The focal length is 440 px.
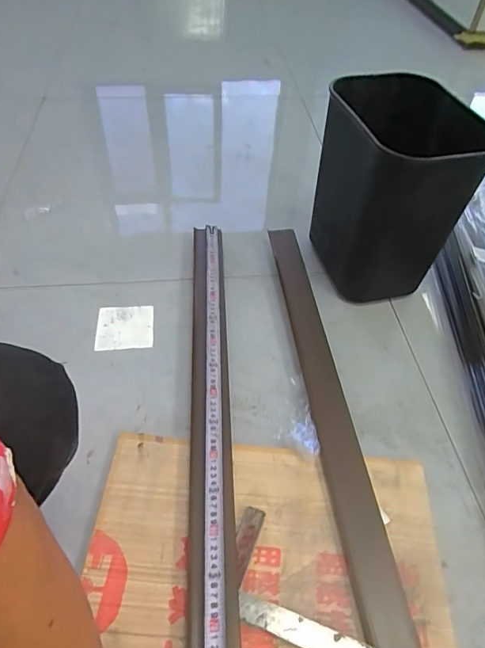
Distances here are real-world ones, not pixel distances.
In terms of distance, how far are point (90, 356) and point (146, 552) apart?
0.38 meters

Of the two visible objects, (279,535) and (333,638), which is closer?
(333,638)

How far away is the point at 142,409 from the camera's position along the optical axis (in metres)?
0.68

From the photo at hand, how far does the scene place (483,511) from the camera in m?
0.61

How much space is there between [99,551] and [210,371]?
290 mm

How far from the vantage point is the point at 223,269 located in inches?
35.95

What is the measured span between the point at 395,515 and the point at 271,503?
0.549ft

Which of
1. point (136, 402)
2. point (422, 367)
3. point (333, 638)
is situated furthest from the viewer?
point (422, 367)

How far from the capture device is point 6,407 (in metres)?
0.29

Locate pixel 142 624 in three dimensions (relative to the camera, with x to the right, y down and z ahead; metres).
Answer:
(-0.115, 0.343, 0.497)

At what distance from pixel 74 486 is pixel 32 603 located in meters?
0.40

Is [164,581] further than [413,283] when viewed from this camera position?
No

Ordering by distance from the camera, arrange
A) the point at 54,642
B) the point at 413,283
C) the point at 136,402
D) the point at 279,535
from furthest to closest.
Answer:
the point at 413,283
the point at 136,402
the point at 279,535
the point at 54,642

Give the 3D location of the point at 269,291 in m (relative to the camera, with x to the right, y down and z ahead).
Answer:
(0.053, -0.065, 0.877)

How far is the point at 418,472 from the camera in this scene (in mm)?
629

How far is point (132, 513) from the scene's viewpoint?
1.873ft

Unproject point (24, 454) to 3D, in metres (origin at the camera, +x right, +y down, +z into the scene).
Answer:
(-0.146, 0.087, 0.292)

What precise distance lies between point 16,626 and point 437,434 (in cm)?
62.3

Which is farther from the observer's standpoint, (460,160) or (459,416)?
(459,416)

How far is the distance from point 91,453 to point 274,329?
0.37m

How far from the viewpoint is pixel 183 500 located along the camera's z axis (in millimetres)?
586

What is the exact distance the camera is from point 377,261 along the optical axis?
75.0cm

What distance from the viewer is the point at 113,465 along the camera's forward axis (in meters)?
0.61
